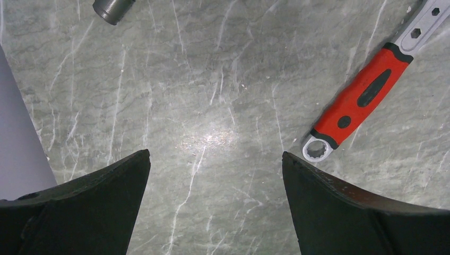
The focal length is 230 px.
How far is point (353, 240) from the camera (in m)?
0.067
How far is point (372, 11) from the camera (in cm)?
20.8
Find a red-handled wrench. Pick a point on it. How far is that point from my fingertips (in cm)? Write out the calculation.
Where the fingertips would meet: at (215, 155), depth ≈ 14.9 cm
Red-handled wrench: at (360, 98), depth ≈ 21.9 cm
Ahead = object depth - fingertip depth = 21.9 - 14.9 = 7.0 cm
Right of the fingertips ≈ 13.7 cm
Down from the fingertips ≈ -4.7 cm
Straight-line distance = sqrt(ahead^2 + right^2 + down^2) = sqrt(7.0^2 + 13.7^2 + (-4.7)^2) = 16.1 cm
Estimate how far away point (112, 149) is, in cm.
27.3
